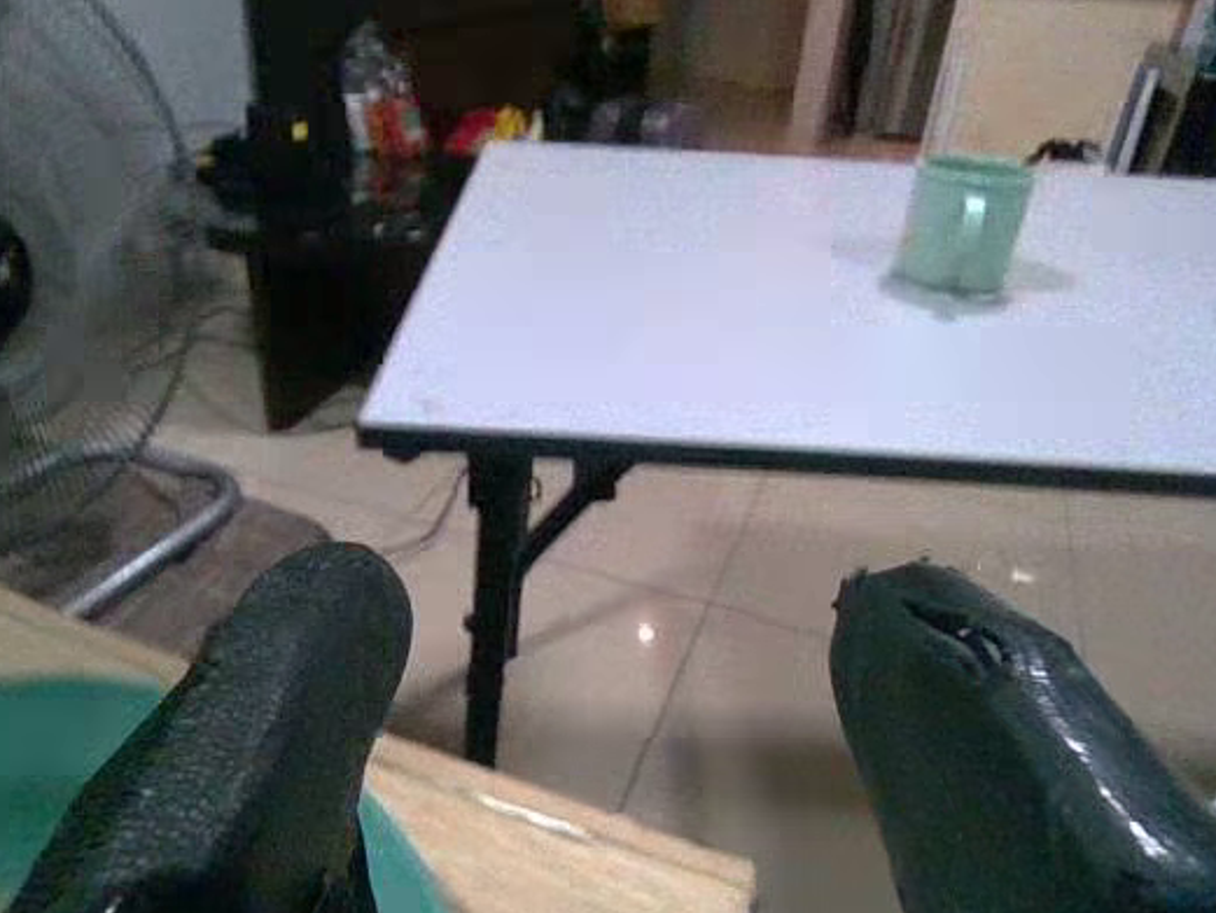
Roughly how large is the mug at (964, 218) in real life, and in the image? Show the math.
Physical size ≈ 9.3 cm
Endpoints: (947, 289), (980, 158)
Apparent size = sqrt((980 - 947)^2 + (289 - 158)^2) = 135 px
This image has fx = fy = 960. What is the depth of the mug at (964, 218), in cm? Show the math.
Depth = focal length * physical size / apparent size = 960 * 9.3 / 135 = 66.1 cm
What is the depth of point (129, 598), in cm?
78.7
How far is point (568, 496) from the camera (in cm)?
69.3
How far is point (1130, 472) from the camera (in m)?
0.472
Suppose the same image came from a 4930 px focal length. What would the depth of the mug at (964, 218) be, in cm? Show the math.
Depth = focal length * physical size / apparent size = 4930 * 9.3 / 135 = 339.6 cm
